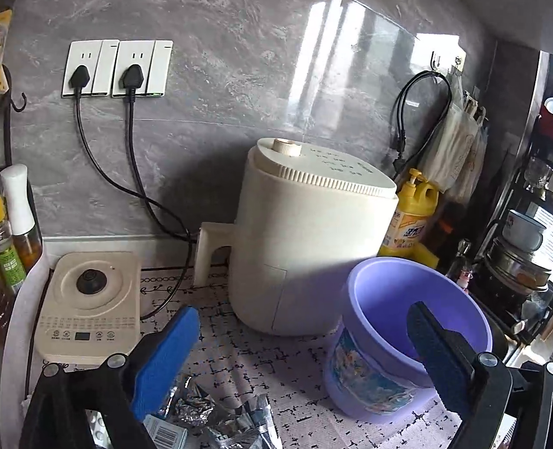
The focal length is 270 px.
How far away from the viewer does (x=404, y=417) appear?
0.276m

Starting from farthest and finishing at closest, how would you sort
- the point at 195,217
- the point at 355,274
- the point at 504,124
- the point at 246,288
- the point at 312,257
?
the point at 504,124
the point at 195,217
the point at 246,288
the point at 312,257
the point at 355,274

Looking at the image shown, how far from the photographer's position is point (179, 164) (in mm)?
426

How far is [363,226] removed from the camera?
31.0 cm

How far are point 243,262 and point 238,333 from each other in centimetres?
11.9

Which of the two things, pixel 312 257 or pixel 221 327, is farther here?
pixel 221 327

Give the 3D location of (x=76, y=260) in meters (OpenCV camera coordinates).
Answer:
(-0.364, 0.061, 0.381)

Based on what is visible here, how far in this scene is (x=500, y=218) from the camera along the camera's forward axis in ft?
1.917

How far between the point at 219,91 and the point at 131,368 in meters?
0.415

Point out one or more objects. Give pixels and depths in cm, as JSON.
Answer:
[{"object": "cream appliance", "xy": [310, 240], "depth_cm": 30.4}, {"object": "barcode packet", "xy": [164, 437], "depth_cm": 19.7}, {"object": "purple bucket", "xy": [393, 370], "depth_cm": 19.1}]

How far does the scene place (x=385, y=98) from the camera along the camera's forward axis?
1.634 feet

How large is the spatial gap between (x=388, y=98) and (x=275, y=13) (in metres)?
0.306

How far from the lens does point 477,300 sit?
557 mm

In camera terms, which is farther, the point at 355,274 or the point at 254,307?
the point at 254,307

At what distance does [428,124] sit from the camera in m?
0.572

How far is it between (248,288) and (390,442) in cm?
29.4

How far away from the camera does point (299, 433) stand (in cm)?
25.1

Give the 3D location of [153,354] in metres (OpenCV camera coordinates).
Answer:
(-0.042, 0.043, 0.075)
